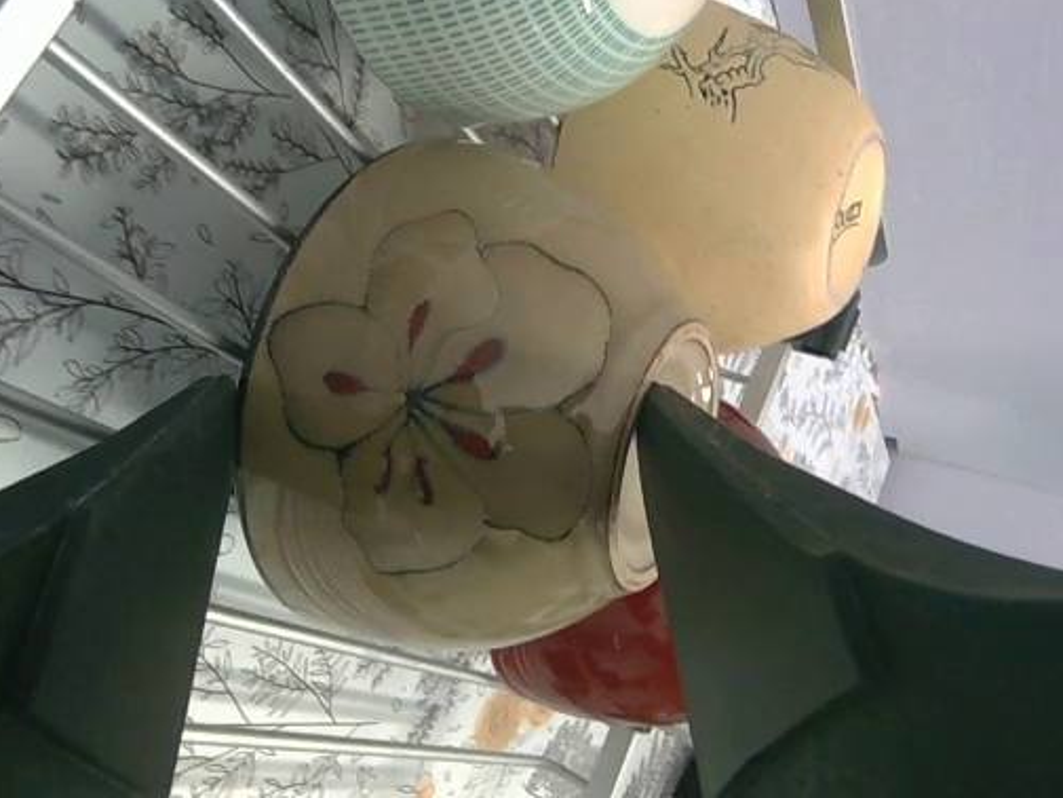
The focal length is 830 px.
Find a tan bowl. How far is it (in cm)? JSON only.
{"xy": [465, 334], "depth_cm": 13.0}
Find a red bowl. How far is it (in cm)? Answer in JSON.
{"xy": [610, 666], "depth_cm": 20.6}
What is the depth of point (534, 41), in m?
0.14
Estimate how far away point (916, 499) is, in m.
0.99
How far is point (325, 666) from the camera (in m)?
0.26
